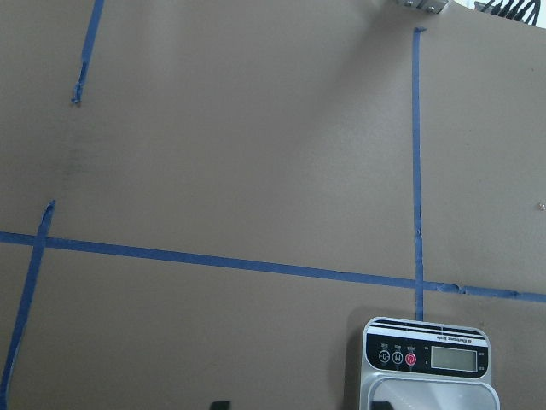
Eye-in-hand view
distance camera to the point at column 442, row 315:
17.7 inches
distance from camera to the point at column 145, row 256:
15.7 inches
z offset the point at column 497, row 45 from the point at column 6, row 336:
8.1 inches
